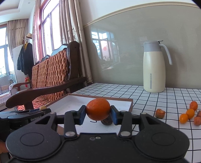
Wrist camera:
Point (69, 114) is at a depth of 0.087 m.
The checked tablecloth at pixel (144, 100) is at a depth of 0.386 m.
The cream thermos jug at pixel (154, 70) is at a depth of 0.402 m.
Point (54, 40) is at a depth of 1.367 m.
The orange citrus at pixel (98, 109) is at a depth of 0.121 m.
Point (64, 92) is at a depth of 0.759 m.
